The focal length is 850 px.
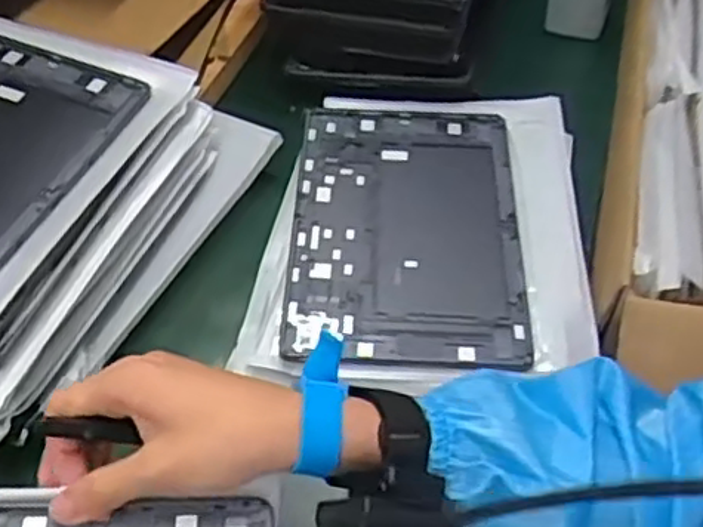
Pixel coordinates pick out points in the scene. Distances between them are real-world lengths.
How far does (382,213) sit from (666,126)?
0.786 feet

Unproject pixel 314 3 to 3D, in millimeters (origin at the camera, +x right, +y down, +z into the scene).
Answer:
(-31, -215, 708)

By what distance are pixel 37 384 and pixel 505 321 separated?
30.5cm

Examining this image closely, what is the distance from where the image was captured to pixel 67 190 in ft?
1.818

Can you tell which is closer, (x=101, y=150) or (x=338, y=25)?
(x=101, y=150)

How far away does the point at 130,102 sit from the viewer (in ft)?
2.002

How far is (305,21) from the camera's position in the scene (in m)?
0.723

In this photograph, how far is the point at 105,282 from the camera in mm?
572

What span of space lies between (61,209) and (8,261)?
48 mm

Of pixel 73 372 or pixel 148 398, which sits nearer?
pixel 148 398

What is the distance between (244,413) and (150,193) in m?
0.263

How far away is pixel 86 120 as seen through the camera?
0.598 metres

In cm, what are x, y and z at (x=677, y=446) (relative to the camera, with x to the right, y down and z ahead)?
(16.7, 9.4, 43.9)

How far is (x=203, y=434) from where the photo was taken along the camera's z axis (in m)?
0.393

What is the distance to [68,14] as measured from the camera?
0.768 meters

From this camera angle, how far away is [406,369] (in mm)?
558

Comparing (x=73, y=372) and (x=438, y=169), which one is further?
(x=438, y=169)

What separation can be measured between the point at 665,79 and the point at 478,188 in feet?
0.615

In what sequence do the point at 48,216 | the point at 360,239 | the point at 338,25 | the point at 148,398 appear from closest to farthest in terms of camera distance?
the point at 148,398 → the point at 48,216 → the point at 360,239 → the point at 338,25

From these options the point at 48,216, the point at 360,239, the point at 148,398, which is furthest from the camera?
the point at 360,239

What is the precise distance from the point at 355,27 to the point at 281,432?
0.424m

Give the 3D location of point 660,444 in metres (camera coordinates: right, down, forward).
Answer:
(0.161, 0.094, 0.447)

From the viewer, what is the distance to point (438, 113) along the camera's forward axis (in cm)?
72.1
